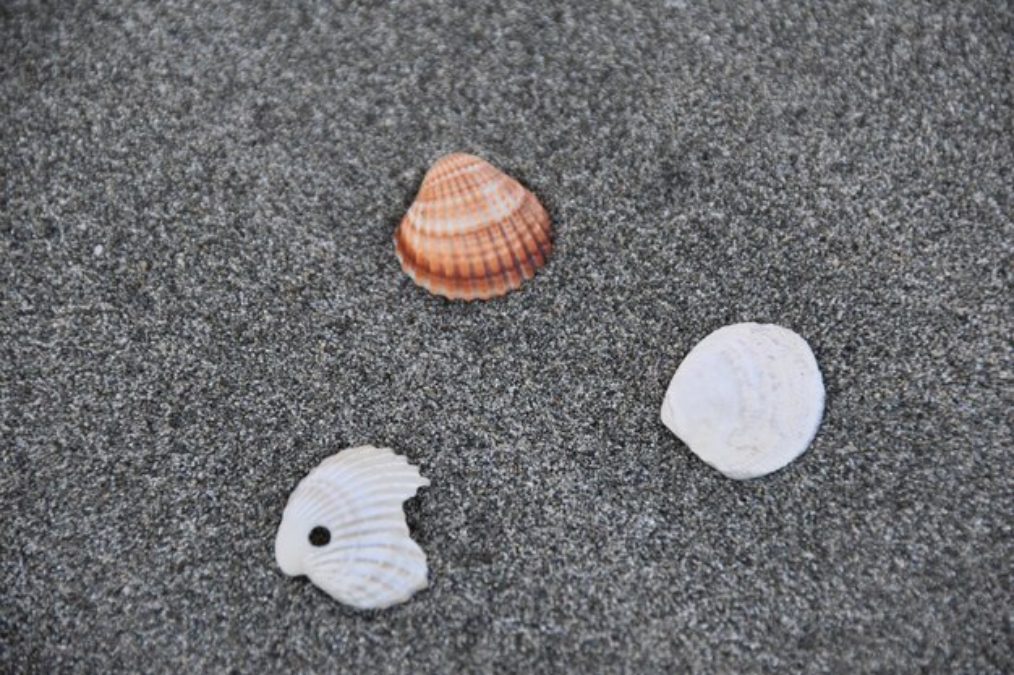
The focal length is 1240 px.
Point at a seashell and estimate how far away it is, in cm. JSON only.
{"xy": [355, 528], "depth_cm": 21.0}
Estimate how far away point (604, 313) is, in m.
0.222
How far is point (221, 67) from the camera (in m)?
0.232
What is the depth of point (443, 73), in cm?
23.1
